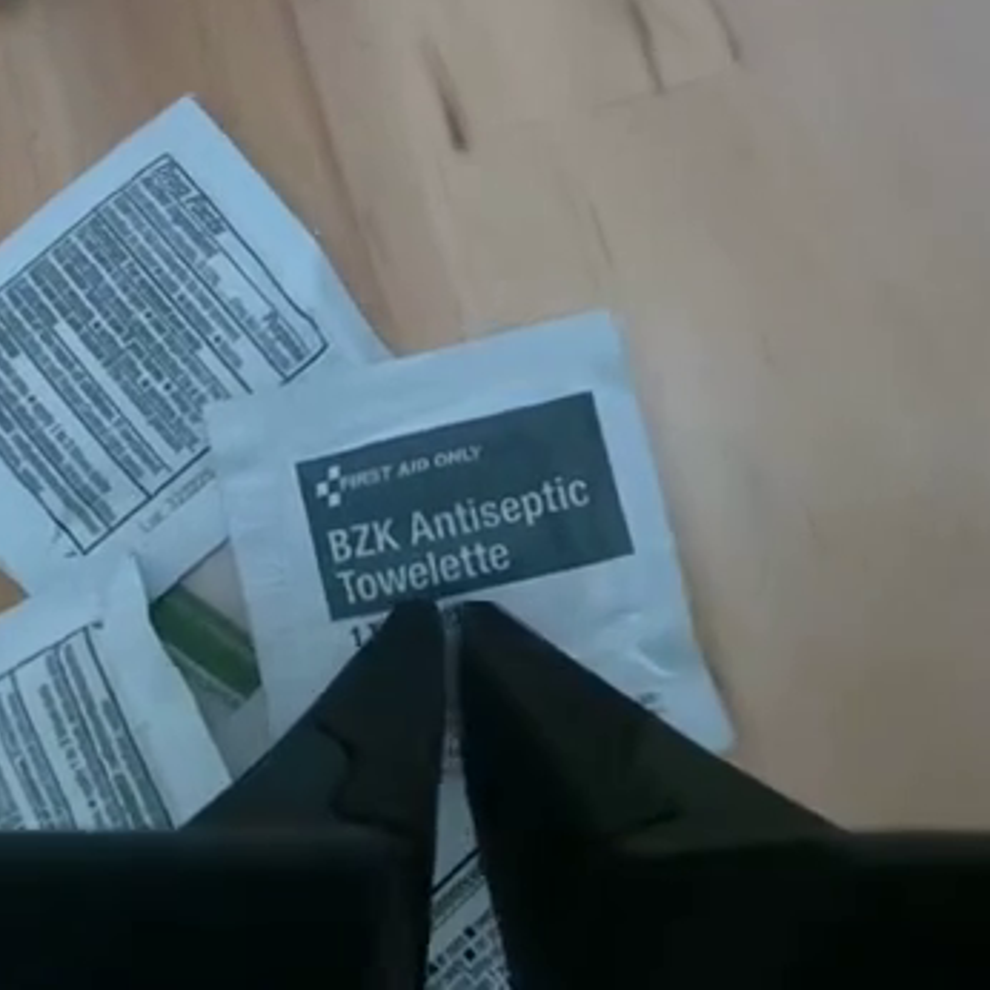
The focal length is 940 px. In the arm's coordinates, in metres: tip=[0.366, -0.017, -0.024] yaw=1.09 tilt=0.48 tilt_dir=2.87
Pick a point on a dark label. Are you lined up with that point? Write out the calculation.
Dark label: at (470, 505)
Going straight down, the gripper lands at: (452, 636)
Error right in the image ≈ 0.002 m
Error up in the image ≈ 0.016 m
Image right, in the arm's axes = (cos(yaw), sin(yaw)) = (cos(1.09), sin(1.09)) = (0.462, 0.887)
Image up, in the arm's axes = (-sin(yaw), cos(yaw)) = (-0.887, 0.462)
Move = error right · image right + error up · image up = 0.002 · (0.462, 0.887) + 0.016 · (-0.887, 0.462) = (-0.013, 0.009) m
Goal = tip + move = (0.366, -0.017) + (-0.013, 0.009) = (0.353, -0.008) m
Distance to move = √((-0.013)² + 0.009²) = 0.016 m
Lined up (within 0.02 m)? 0.016 < 0.02, so yes
